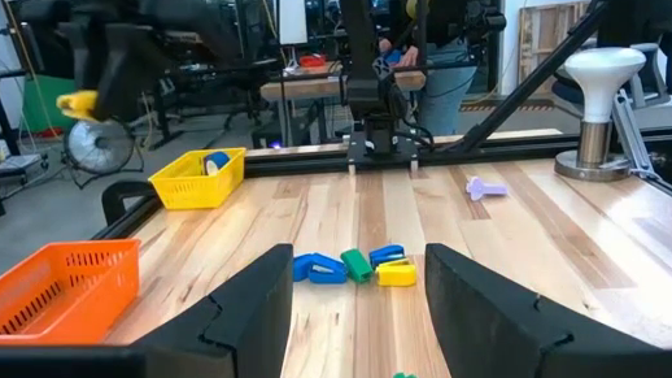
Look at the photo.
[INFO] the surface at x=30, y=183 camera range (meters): 3.67
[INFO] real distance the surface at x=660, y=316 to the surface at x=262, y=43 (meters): 4.18
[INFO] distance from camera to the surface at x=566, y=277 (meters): 0.41
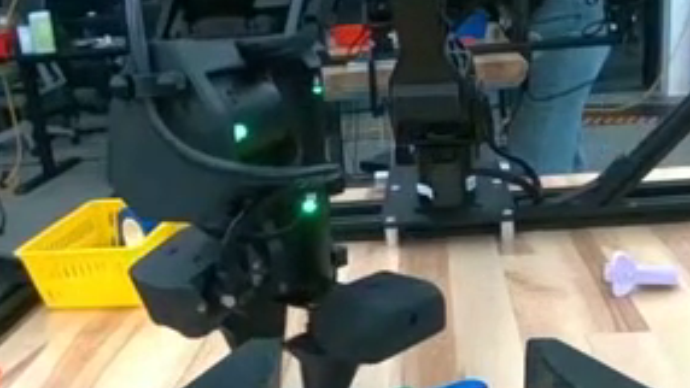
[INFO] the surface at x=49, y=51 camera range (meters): 4.10
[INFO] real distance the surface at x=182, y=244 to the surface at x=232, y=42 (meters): 0.11
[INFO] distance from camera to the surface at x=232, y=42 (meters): 0.35
